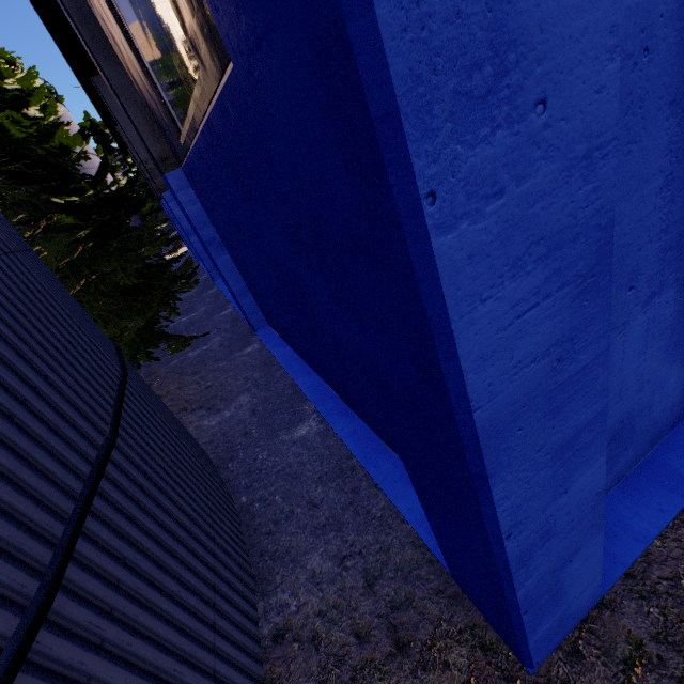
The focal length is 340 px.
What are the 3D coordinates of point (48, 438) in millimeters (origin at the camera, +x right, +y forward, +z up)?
(-2175, 2535, -717)

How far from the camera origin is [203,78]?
3477 mm

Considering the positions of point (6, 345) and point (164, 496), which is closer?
point (6, 345)

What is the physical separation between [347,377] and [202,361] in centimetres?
740

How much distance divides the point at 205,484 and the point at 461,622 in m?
3.57

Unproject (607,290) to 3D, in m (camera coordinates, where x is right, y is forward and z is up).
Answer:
(1.21, 1.56, 0.24)

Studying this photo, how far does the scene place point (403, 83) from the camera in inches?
33.3

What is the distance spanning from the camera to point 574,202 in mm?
1271

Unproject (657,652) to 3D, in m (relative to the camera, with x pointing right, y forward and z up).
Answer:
(2.59, 2.80, -2.54)

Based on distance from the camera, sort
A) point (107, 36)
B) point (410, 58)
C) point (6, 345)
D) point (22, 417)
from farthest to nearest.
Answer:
1. point (107, 36)
2. point (6, 345)
3. point (22, 417)
4. point (410, 58)

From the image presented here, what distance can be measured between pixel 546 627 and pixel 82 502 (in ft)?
12.1

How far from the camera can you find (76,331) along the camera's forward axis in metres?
3.88

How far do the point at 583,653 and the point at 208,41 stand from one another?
20.0 ft

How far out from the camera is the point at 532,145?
43.1 inches

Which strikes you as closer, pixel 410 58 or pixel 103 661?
pixel 410 58

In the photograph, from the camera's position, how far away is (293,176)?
60.7 inches

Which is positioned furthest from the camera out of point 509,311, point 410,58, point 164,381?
point 164,381

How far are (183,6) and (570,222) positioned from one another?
12.0 feet

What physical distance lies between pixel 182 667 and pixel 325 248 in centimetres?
334

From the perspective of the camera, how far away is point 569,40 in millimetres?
1028

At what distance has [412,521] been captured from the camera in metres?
4.36

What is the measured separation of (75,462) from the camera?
266 centimetres

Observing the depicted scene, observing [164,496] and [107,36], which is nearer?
[164,496]
